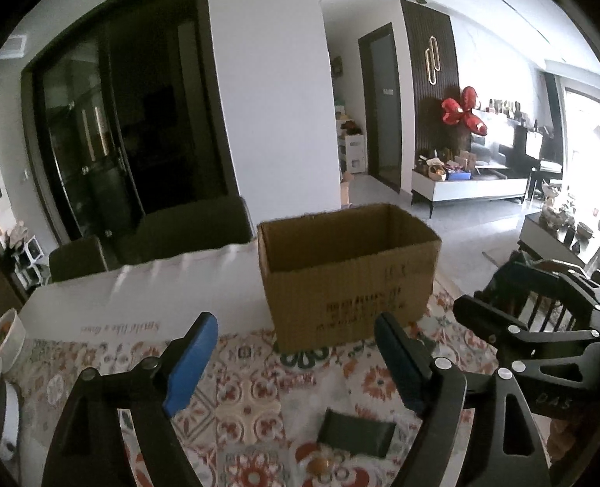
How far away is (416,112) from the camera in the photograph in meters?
1.912

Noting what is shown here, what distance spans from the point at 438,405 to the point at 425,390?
11 mm

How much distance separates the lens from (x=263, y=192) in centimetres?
133.6

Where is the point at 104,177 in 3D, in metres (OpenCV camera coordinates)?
(-1.290, -0.454, 1.151)

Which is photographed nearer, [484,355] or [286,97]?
[484,355]

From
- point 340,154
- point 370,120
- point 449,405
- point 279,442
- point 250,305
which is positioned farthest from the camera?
point 340,154

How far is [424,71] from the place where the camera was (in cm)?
166.2

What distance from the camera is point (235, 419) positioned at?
9.52 inches

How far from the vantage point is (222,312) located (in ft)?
1.362

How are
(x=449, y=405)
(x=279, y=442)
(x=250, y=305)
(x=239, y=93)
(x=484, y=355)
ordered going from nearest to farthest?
(x=449, y=405) → (x=279, y=442) → (x=484, y=355) → (x=250, y=305) → (x=239, y=93)

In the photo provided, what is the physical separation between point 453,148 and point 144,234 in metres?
2.773

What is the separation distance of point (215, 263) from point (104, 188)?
1.349 metres

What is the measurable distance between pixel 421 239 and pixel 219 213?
51.7 cm

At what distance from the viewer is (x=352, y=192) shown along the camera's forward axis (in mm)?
2835

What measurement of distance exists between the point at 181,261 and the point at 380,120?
124.46 inches

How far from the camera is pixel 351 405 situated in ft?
0.815

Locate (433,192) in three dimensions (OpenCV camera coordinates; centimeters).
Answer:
(123.8, -48.2, 193.6)

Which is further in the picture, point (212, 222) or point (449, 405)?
point (212, 222)

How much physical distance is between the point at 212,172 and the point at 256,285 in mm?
1115

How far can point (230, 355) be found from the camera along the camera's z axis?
33.4cm

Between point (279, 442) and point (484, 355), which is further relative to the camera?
point (484, 355)

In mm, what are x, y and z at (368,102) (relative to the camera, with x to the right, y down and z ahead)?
(956, -1986, 2838)

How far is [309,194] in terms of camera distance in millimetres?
1404
